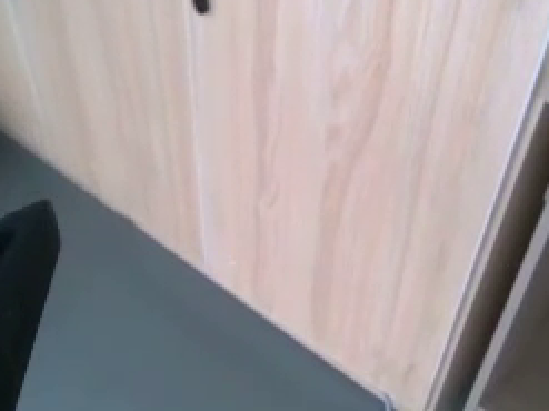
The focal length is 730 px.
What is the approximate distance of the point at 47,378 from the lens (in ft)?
3.75

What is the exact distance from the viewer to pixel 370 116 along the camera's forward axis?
0.80 metres

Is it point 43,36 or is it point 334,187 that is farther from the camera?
point 43,36

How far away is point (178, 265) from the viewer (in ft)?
4.24

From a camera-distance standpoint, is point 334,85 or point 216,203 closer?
point 334,85

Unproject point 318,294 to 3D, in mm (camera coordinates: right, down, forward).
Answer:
(64, 129, 1037)

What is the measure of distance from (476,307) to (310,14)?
39.8 centimetres

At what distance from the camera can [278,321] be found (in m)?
1.14

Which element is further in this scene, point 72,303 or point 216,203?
point 72,303

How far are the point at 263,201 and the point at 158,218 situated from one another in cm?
26.9

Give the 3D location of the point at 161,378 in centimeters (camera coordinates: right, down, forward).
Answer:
(-17.7, 27.7, 115.3)

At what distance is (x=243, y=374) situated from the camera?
45.73 inches

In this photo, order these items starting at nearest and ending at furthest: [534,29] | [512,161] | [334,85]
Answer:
[534,29] → [512,161] → [334,85]

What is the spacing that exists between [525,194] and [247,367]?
1.870 feet

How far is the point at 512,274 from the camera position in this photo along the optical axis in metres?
0.90

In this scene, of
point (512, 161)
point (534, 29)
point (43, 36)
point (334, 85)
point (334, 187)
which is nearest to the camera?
point (534, 29)

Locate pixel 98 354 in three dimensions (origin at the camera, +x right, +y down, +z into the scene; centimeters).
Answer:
(-28.1, 24.3, 118.0)

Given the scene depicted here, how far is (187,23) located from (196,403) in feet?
1.87

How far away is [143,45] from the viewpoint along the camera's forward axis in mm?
983

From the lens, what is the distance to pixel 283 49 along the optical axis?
0.83m

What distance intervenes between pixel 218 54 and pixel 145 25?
0.402 ft

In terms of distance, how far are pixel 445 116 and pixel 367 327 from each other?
0.37 meters

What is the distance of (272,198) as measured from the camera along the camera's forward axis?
38.80 inches
